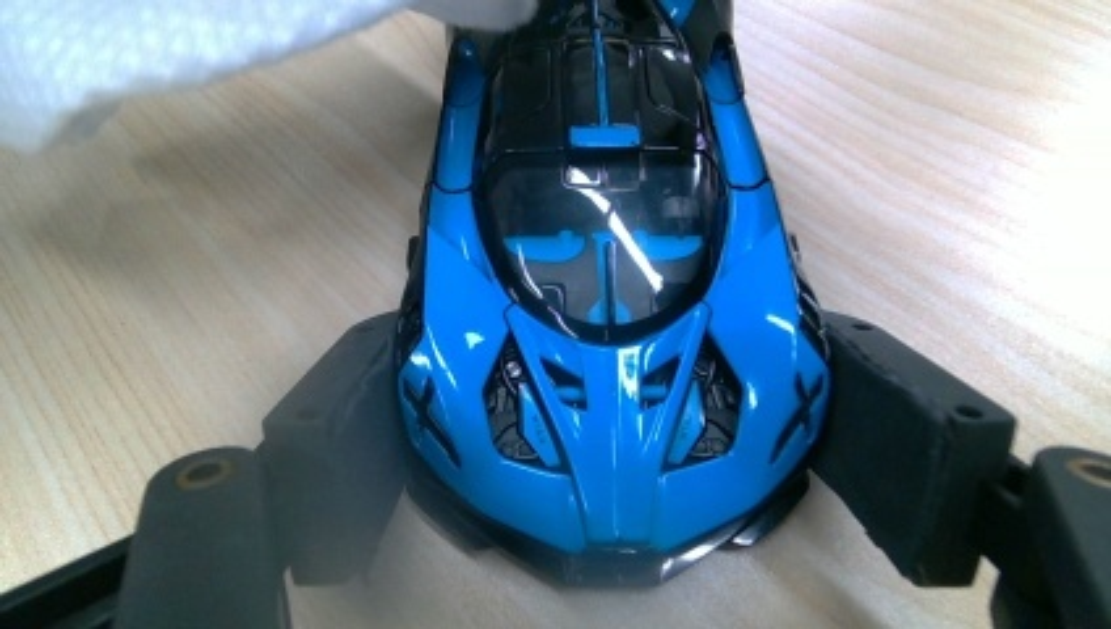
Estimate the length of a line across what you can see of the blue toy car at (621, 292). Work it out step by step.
Physical span ≈ 5.7 cm
Endpoints: (407, 292), (808, 292)
Span in the image = 808 − 407 = 401 px
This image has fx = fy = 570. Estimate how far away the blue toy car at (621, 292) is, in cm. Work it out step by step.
Distance from the camera = focal length × physical span / span in the image = 570 × 5.7 / 401 = 8.1 cm
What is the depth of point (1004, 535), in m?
0.060
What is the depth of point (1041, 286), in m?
0.119
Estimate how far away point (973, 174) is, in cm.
13.5
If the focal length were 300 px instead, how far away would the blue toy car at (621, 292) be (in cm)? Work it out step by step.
Distance from the camera = focal length × physical span / span in the image = 300 × 5.7 / 401 = 4.3 cm
